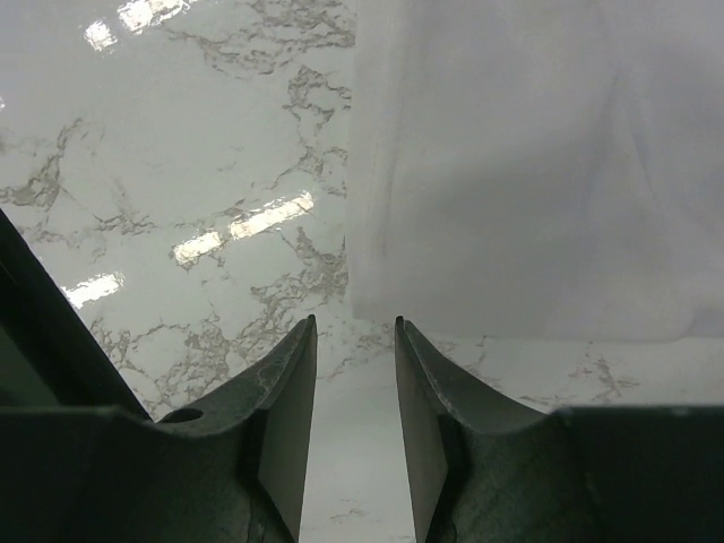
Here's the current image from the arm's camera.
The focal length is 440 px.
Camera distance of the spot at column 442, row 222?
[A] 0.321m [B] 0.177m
B
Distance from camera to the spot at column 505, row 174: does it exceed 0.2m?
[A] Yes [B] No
B
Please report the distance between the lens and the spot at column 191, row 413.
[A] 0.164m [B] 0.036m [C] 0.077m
C
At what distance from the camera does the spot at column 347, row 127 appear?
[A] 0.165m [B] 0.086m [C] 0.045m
A
